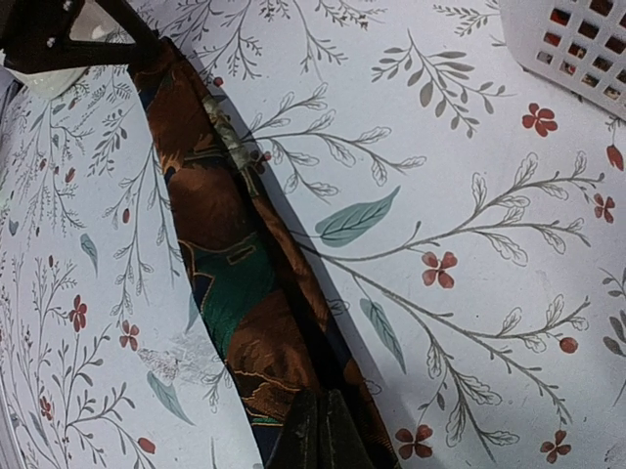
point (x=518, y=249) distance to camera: 10.4 cm
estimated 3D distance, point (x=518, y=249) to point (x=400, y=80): 8.7 cm
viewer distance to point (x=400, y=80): 13.5 cm
